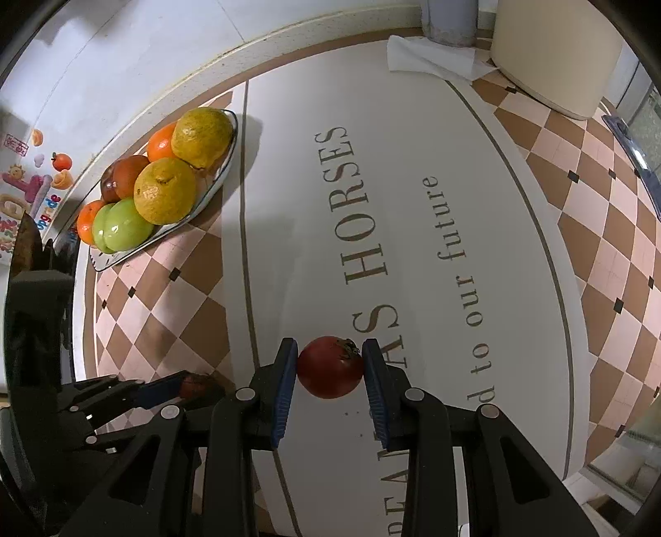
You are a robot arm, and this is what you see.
Please compare point [456, 139] and point [245, 150] and say which is nearer to the camera. Reply in plain English.
Answer: Between point [245, 150] and point [456, 139], the nearer to the camera turns out to be point [456, 139].
Of the two, point [207, 83] and point [360, 460], which is closest to the camera? Reply in plain English.
Answer: Looking at point [207, 83] and point [360, 460], the camera sits closer to point [360, 460].
Point [471, 174] vs point [376, 126]: is the first one nearer the camera? Yes or no?
Answer: Yes
the depth at point [186, 191]? Reply in plain English.
Answer: The camera sees point [186, 191] at a depth of 0.180 m.
how far apart point [471, 174] and point [186, 191]
Reply in plain English.
Answer: As the crow flies, point [471, 174] to point [186, 191] is 0.230 m.
